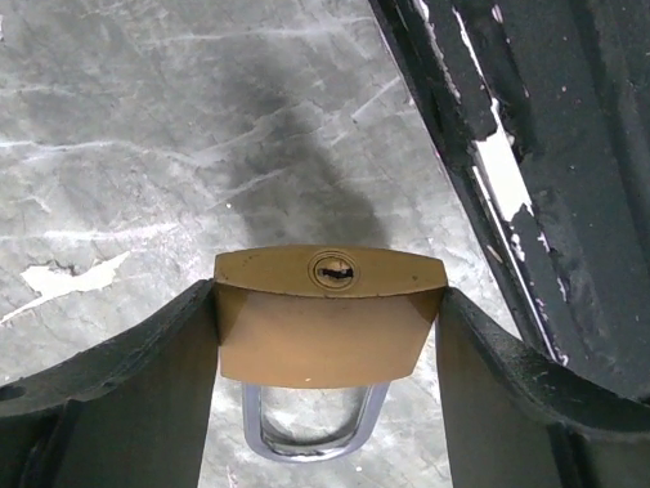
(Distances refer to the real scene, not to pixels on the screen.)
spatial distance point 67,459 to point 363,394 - 151 millimetres.
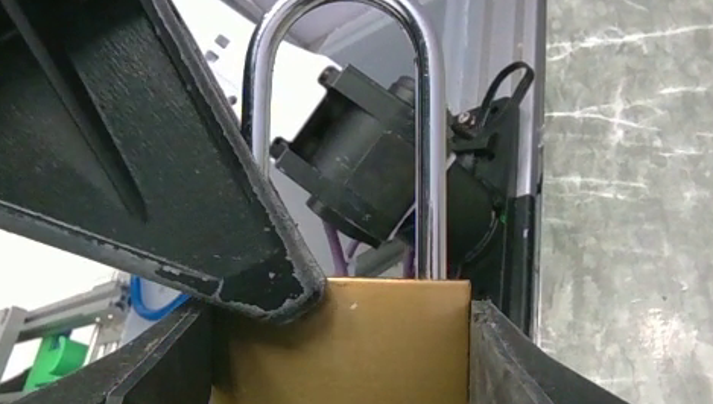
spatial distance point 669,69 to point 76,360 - 704 millimetres.
